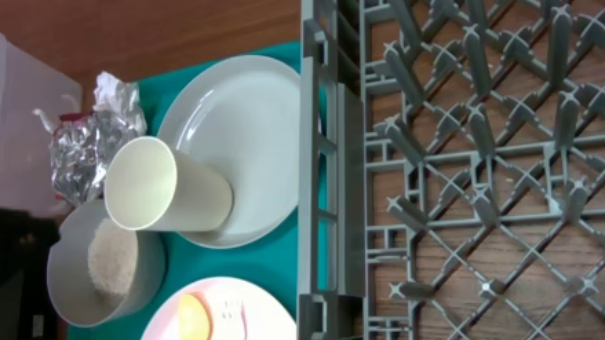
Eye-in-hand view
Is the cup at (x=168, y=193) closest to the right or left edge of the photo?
Left.
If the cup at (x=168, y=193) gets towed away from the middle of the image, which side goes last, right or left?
Right.
